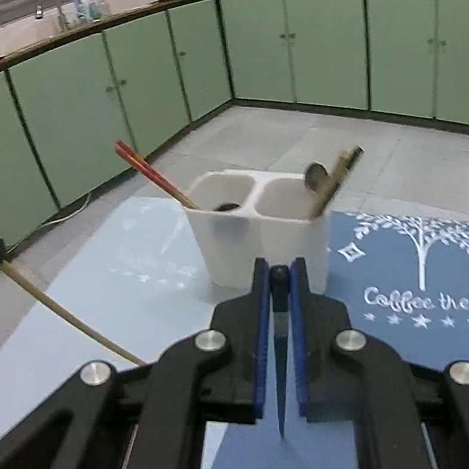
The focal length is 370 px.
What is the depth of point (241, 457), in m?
0.25
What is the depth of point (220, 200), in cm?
41.7
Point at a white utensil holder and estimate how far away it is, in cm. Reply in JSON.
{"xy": [269, 224], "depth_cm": 34.5}
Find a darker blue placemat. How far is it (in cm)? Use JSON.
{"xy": [421, 284], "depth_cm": 39.4}
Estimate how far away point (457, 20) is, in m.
1.47
